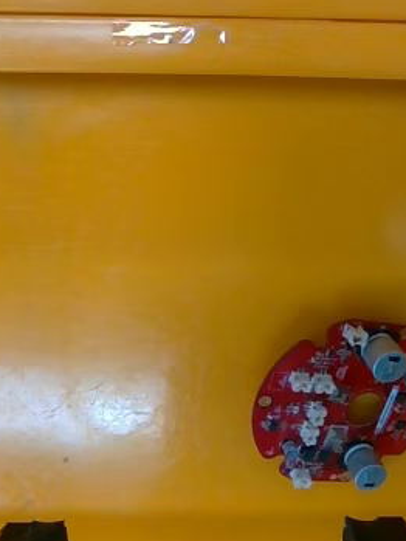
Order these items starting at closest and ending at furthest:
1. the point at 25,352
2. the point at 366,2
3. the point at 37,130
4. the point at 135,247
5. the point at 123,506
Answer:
the point at 366,2 → the point at 37,130 → the point at 135,247 → the point at 25,352 → the point at 123,506

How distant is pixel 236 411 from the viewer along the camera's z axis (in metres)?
0.295

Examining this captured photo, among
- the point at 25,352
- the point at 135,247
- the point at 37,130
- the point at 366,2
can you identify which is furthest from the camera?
the point at 25,352

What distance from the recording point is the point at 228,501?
31.9cm

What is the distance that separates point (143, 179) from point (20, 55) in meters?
0.086

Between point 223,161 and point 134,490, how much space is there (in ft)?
0.582

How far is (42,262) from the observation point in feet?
0.864

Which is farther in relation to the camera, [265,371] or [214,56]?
[265,371]

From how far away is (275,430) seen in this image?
28.3 centimetres

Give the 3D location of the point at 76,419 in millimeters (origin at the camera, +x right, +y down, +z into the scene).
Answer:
(-61, 72, 297)

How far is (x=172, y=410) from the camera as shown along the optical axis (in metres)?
0.295

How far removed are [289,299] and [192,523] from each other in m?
0.139

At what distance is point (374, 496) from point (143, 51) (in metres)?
0.258

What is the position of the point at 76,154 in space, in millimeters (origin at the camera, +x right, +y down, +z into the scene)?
(-51, -47, 244)

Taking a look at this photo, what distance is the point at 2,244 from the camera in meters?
0.259

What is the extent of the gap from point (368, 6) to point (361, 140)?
0.272 ft

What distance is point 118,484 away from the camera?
1.031 ft

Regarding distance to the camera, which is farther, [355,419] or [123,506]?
[123,506]

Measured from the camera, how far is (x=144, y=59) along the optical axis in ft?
0.555

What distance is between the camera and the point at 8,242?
25.9cm

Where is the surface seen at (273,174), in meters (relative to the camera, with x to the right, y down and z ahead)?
(0.029, -0.039, 0.247)

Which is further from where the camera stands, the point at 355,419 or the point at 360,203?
the point at 355,419

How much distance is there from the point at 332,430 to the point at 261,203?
0.373ft
